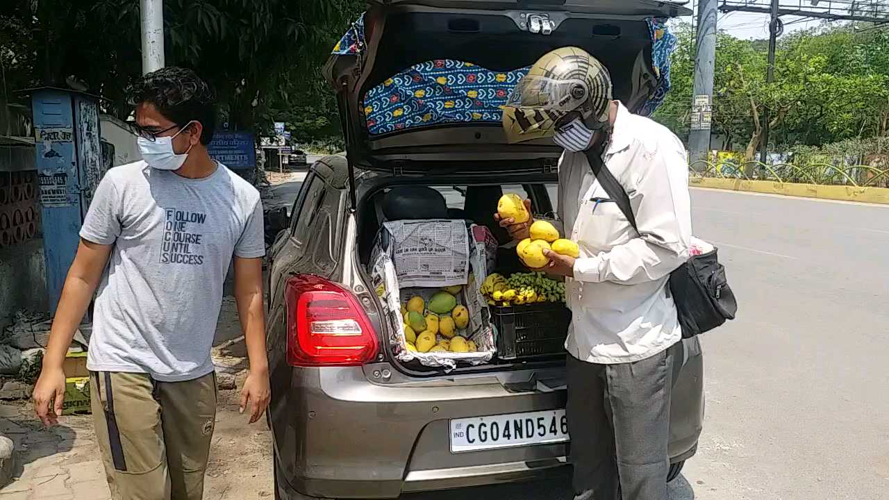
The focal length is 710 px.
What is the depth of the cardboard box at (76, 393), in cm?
409.8
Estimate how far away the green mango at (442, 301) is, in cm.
326.2
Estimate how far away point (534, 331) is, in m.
2.834
